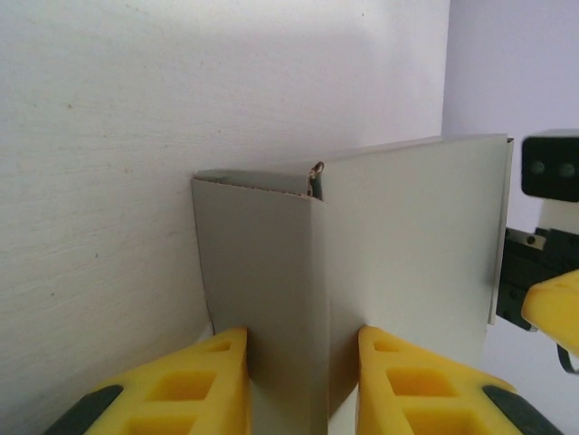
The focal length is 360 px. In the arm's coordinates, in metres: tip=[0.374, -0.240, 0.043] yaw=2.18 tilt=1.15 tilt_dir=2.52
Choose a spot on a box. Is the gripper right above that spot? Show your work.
Box: pixel (362, 263)
Spot straight below the gripper: (213, 329)
Gap right in the picture ≈ 0.001 m
Gap up in the picture ≈ 0.025 m
Picture right, in the arm's axes = (cos(yaw), sin(yaw)) = (cos(2.18), sin(2.18)) = (-0.572, 0.820)
Picture up, in the arm's axes = (-sin(yaw), cos(yaw)) = (-0.820, -0.572)
Move = gap right × picture right + gap up × picture up = 0.001 × (-0.572, 0.820) + 0.025 × (-0.820, -0.572) = (-0.021, -0.013) m
Goal = tip + move = (0.374, -0.240) + (-0.021, -0.013) = (0.353, -0.253) m
Distance to move = √((-0.021)² + (-0.013)²) = 0.025 m
Lined up (within 0.02 m)? 0.025 ≥ 0.02, so no
